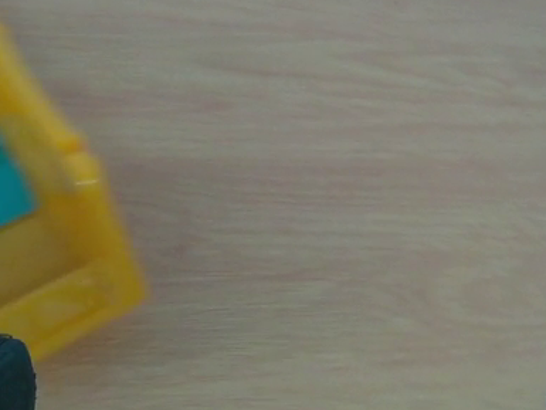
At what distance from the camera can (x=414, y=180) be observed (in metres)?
0.358

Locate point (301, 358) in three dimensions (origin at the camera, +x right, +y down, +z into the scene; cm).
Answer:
(1.5, 7.7, 28.6)

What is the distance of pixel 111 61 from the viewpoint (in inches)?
13.98

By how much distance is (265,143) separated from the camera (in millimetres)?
348

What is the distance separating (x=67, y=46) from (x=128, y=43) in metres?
0.038

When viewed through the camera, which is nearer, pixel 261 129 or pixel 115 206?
pixel 115 206

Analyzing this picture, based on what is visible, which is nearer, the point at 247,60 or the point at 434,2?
the point at 247,60

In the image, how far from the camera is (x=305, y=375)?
11.10 inches

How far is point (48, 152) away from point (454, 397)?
23.3 centimetres

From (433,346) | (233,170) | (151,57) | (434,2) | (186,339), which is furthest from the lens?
(434,2)

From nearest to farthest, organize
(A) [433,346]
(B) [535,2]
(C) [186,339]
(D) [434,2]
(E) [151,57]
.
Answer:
(C) [186,339]
(A) [433,346]
(E) [151,57]
(D) [434,2]
(B) [535,2]

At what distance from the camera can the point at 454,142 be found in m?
0.382

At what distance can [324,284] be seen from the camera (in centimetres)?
30.9

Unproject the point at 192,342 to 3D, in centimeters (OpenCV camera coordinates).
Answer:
(-4.0, 6.8, 27.9)

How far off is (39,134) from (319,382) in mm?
177

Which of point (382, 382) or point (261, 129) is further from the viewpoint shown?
point (261, 129)

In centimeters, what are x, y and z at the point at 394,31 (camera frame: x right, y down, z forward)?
(9.6, -13.6, 42.7)

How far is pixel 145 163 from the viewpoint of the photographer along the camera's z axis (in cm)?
32.3

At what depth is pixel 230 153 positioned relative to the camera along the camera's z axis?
0.339 m

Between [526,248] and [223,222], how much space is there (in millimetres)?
193

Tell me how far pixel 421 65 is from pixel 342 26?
0.068 meters

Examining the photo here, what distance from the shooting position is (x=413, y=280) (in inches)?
12.63

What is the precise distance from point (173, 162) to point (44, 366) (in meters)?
0.129
